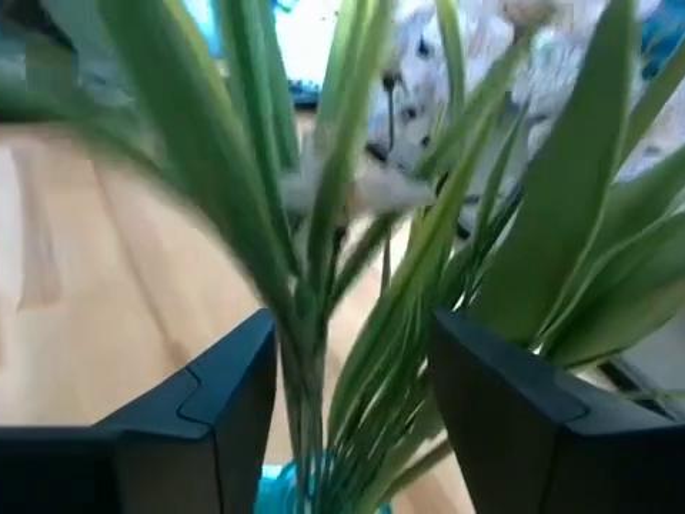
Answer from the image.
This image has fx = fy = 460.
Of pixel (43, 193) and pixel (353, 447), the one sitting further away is pixel (43, 193).
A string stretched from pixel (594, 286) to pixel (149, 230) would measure 15.6 inches.
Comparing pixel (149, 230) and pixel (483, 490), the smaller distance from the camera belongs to pixel (483, 490).
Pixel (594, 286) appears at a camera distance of 4.3 inches.
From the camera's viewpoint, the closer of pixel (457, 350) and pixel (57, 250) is pixel (457, 350).
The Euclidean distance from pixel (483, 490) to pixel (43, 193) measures 18.5 inches.
